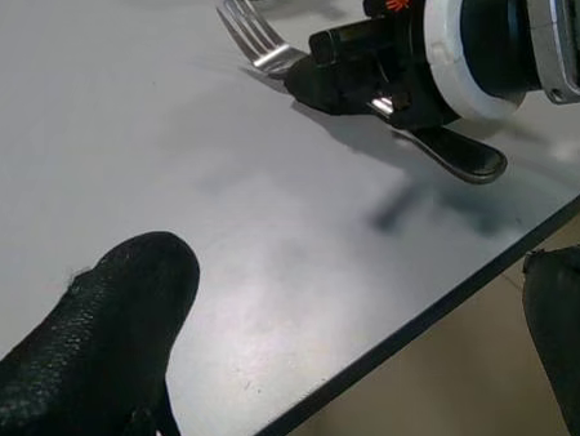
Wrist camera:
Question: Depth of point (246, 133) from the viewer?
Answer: 28.5 cm

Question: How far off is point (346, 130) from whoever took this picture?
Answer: 27.4 cm

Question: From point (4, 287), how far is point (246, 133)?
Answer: 13.7 cm

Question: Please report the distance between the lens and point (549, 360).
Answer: 9.0 cm

